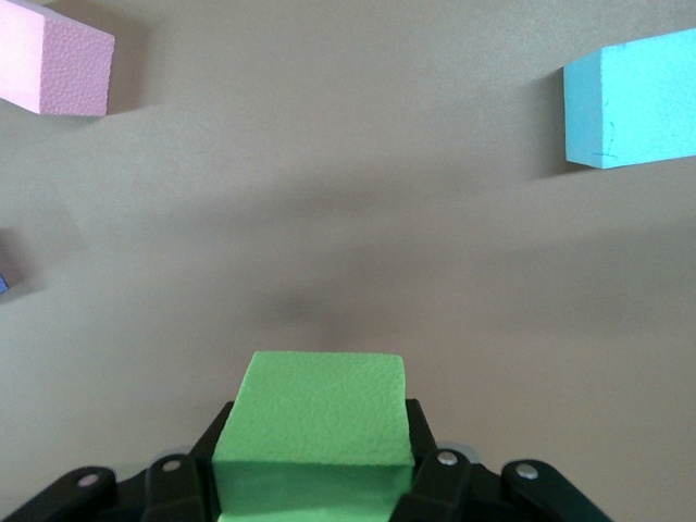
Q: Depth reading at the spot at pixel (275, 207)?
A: 0.325 metres.
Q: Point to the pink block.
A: (49, 60)
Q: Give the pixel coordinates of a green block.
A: (317, 418)
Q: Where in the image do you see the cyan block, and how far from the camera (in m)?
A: (636, 98), 0.204 metres
